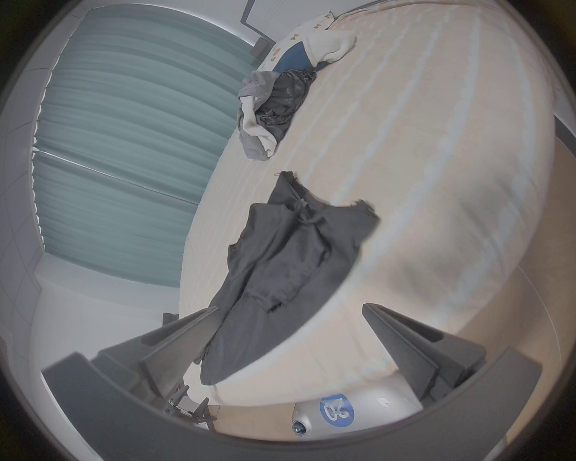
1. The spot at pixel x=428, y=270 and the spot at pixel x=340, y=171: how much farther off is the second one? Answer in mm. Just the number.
92
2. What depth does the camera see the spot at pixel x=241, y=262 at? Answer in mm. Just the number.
289
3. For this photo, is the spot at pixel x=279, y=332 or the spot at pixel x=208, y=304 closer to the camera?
spot at pixel x=279, y=332
